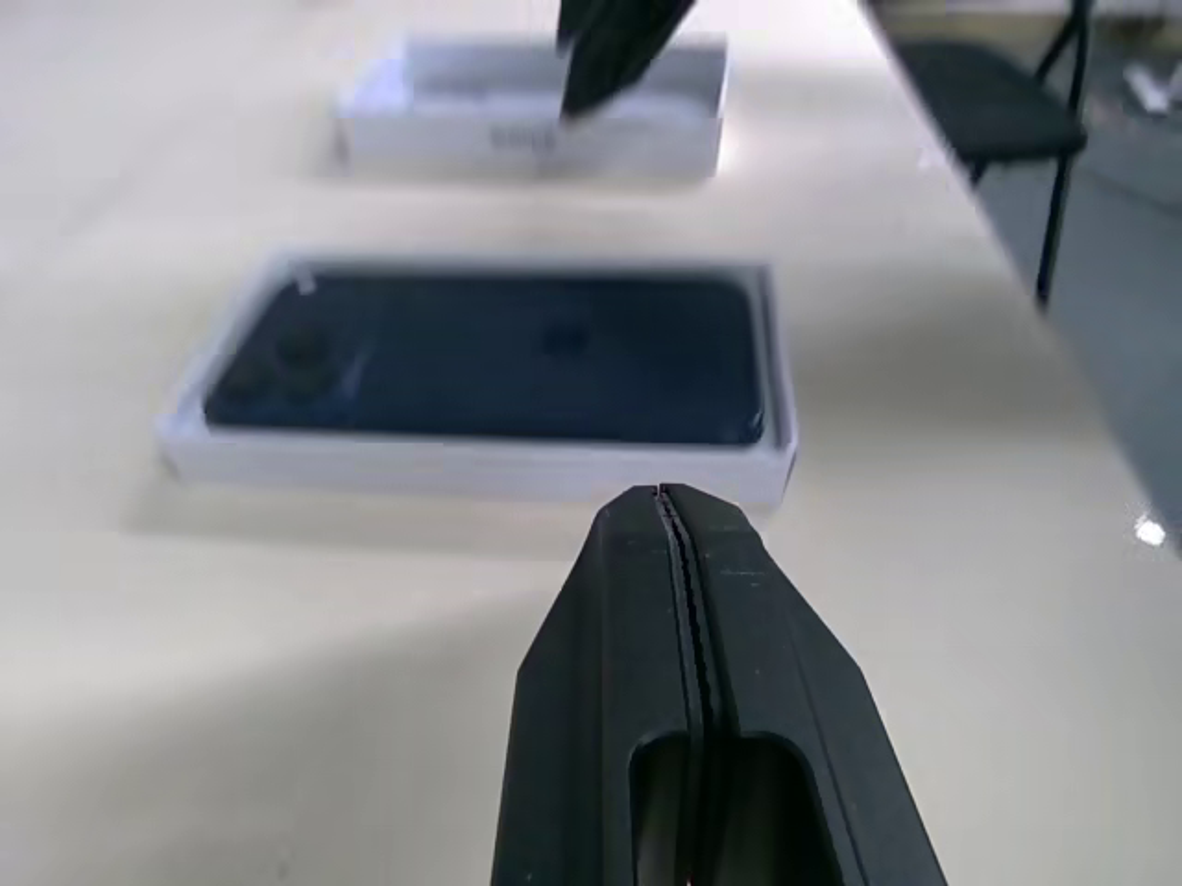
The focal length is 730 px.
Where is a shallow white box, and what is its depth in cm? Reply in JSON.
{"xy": [479, 462], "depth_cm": 18.7}
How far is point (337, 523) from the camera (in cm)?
18.2
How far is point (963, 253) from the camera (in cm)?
26.8
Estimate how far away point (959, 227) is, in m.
0.280
